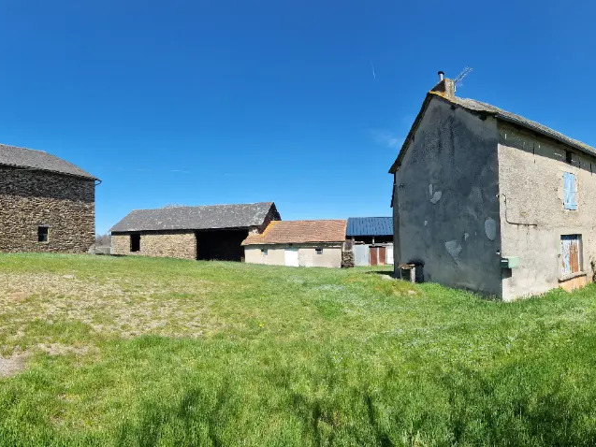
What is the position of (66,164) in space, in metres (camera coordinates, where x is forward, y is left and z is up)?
(28.68, 16.53, 4.23)

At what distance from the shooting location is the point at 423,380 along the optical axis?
16.4 ft

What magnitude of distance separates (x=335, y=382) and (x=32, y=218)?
25.7m

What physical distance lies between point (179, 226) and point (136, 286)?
23.2 m

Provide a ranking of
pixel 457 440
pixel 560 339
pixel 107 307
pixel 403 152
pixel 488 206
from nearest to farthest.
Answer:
1. pixel 457 440
2. pixel 560 339
3. pixel 107 307
4. pixel 488 206
5. pixel 403 152

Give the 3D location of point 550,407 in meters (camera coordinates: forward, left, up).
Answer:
(4.18, -2.61, -1.90)

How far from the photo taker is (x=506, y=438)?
359 cm

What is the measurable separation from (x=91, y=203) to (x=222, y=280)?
16928 mm

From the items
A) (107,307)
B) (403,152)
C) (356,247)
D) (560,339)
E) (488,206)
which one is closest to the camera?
(560,339)

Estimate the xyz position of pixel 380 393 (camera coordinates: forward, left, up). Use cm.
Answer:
(464, -95, -196)

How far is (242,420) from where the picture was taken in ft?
13.2

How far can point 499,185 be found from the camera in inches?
447

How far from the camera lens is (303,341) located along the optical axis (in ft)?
23.5

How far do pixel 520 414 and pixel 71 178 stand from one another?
94.4 ft

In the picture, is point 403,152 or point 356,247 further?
point 356,247

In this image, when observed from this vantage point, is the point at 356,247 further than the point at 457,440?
Yes

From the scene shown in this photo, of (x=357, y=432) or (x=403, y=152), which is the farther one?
(x=403, y=152)

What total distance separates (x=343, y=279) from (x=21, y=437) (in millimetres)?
12813

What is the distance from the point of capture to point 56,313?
8.72 meters

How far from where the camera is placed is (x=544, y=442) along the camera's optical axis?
351cm

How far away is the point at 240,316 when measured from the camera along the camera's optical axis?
367 inches

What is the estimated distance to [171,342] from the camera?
7055 millimetres

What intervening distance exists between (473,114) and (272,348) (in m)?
9.49
